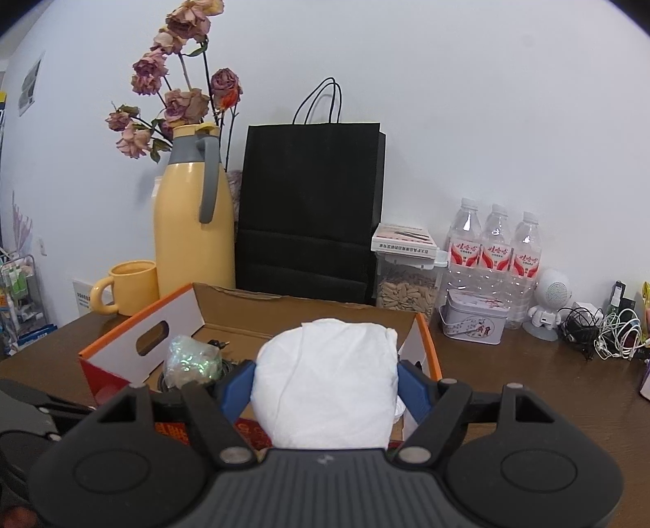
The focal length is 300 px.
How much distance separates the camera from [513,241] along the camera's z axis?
49.8 cm

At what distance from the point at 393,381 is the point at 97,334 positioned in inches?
18.66

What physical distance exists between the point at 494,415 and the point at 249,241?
0.54m

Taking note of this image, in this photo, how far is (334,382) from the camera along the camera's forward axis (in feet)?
0.39

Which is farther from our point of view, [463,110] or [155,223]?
[463,110]

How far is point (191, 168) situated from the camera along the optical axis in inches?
16.60

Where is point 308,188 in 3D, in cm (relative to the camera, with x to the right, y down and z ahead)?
(-2.8, -13.0, 51.4)

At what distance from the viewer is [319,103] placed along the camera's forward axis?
575 mm

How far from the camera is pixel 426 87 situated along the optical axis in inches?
19.98

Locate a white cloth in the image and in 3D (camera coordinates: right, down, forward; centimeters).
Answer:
[326,384], at (0.0, 4.9, 11.8)

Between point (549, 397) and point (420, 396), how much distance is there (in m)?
0.36

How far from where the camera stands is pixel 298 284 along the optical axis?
550 millimetres

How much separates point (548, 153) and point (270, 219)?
0.57 metres

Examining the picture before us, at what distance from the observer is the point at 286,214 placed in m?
0.54

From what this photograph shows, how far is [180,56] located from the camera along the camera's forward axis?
1.498 ft

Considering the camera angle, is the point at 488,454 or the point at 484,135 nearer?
the point at 488,454

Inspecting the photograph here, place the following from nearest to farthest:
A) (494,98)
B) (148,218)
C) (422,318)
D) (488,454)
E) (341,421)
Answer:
(488,454), (341,421), (422,318), (494,98), (148,218)

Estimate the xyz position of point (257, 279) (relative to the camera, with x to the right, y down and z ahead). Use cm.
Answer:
(-12.9, 2.9, 57.6)
